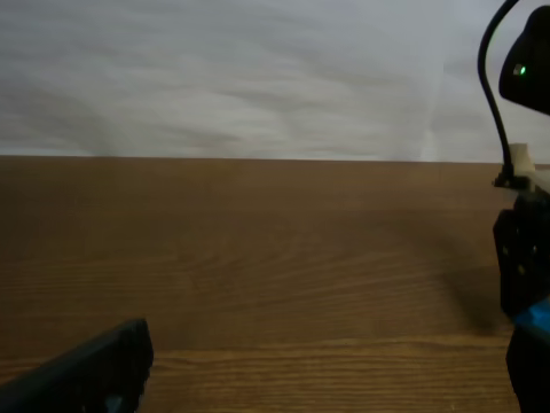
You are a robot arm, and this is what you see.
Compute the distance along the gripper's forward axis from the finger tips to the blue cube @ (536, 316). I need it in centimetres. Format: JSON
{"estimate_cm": 18.3}
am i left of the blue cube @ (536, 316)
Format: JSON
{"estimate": true}
